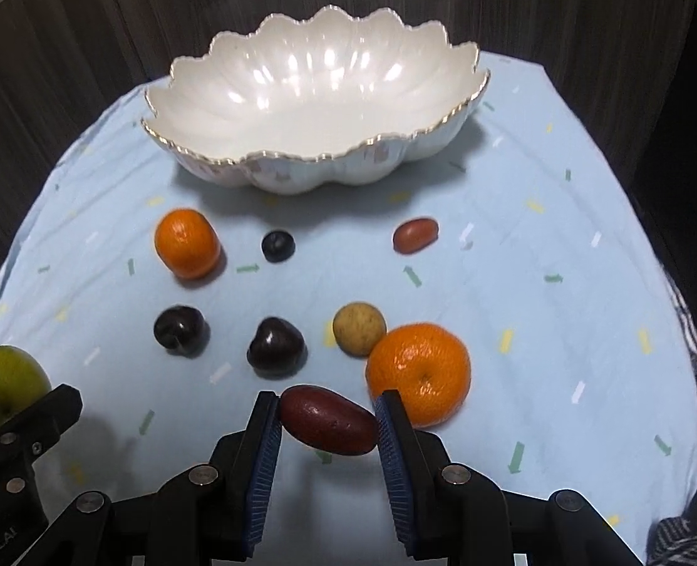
How far do you reckon the small red fruit seen at (416,235) is from the dark red oblong fruit seen at (328,419), in metres? -> A straight line from the small red fruit seen at (416,235) to the dark red oblong fruit seen at (328,419) would be 0.150 m long.
Work out how far the tan round fruit seen at (358,329) is from the camera's viewpoint. Report lengths in metres. -> In camera coordinates, the tan round fruit seen at (358,329) has a depth of 0.188 m.
What's the camera's distance to the white scalloped bowl seen at (221,83), in metres? -> From the lens, the white scalloped bowl seen at (221,83) is about 0.341 m away.
